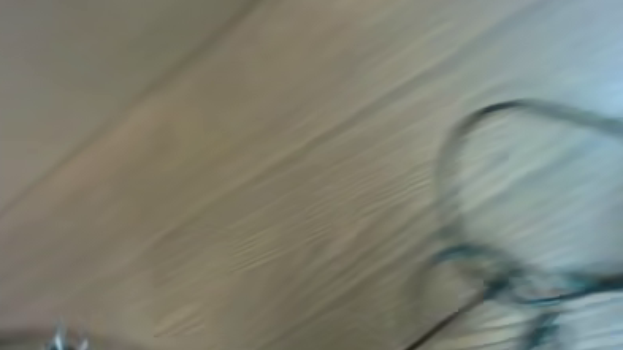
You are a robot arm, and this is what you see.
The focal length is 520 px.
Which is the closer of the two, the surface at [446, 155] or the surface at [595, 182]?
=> surface at [595, 182]
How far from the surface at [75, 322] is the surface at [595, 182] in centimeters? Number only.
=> 67.0
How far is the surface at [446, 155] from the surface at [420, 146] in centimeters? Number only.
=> 2.5
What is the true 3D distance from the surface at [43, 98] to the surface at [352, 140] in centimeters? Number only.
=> 35.5
